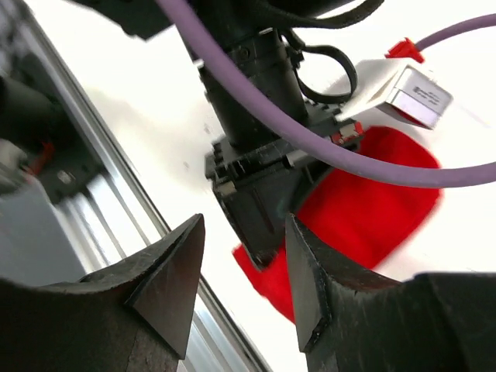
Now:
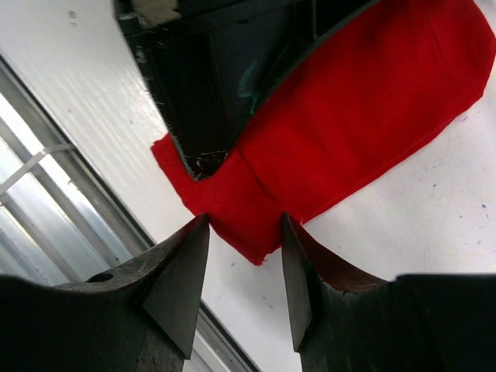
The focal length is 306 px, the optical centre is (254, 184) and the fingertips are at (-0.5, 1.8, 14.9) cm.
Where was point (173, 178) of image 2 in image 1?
[246, 271]
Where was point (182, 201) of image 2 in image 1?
[253, 286]
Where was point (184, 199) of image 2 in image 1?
[254, 285]
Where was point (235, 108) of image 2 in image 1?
[278, 224]
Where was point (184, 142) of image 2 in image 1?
[249, 246]
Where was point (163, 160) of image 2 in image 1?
[239, 259]
